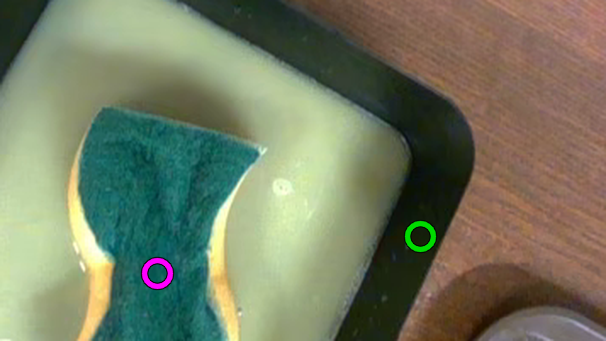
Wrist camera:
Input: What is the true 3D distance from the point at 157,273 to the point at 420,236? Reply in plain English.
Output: About 0.11 metres apart.
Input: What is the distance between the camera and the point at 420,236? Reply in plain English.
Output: The point at 420,236 sits about 0.23 metres away.
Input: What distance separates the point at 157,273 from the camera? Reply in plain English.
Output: It's roughly 0.20 metres from the lens.
